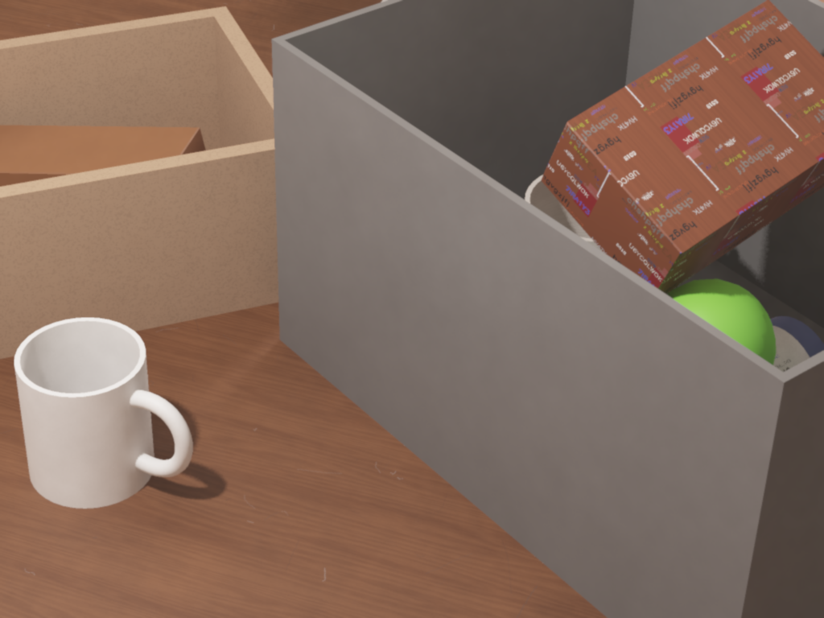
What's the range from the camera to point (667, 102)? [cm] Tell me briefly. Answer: Roughly 100.9 centimetres from the viewpoint.
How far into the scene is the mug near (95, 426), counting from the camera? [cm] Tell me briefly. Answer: Close to 101.8 centimetres.
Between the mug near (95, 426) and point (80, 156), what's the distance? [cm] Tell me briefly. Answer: Straight line: 25.3 centimetres.
